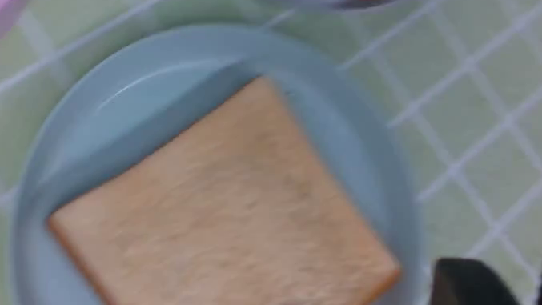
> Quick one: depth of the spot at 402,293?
343 millimeters.
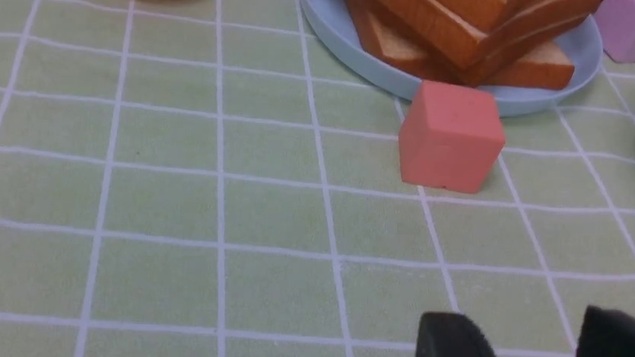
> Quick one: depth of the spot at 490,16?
330 millimeters.
